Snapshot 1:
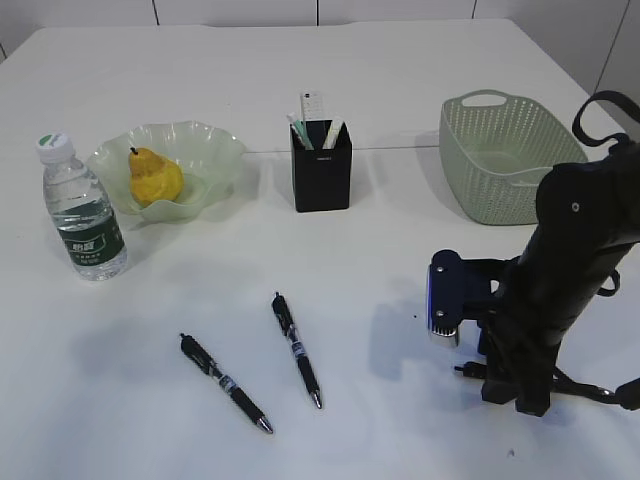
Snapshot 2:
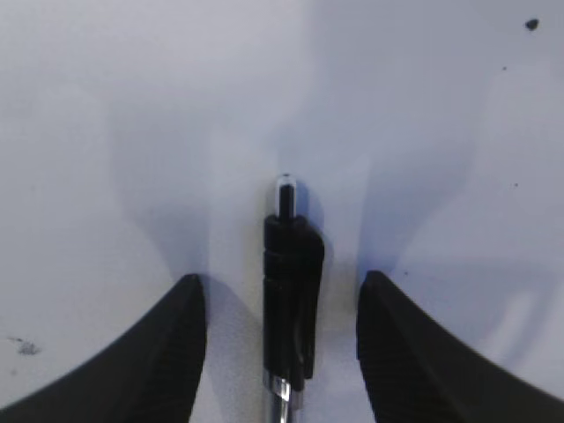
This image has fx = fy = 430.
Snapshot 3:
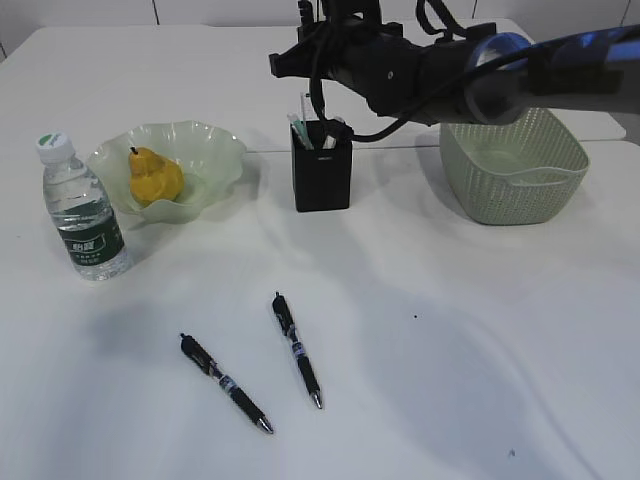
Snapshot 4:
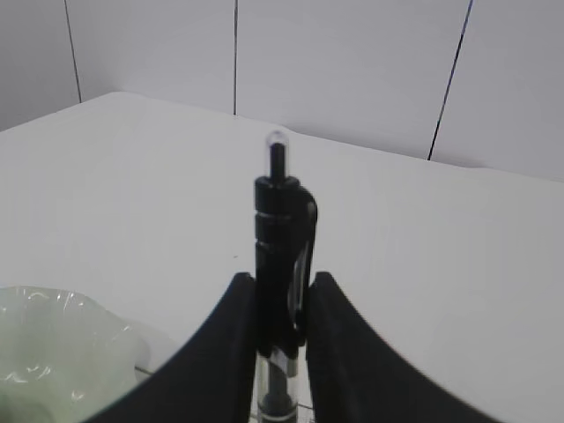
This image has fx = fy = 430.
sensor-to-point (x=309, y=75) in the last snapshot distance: 81.7 cm
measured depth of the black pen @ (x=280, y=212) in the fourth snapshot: 10.3 cm
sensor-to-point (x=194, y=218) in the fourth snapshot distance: 56.6 cm
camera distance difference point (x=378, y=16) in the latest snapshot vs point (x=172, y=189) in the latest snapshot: 10.1 cm
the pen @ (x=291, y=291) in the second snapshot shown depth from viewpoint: 11.2 cm
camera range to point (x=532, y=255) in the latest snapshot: 54.9 cm
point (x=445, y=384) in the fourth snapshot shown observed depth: 37.2 cm
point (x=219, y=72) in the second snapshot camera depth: 10.7 cm
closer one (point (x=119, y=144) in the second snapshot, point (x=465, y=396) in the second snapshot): point (x=465, y=396) in the second snapshot
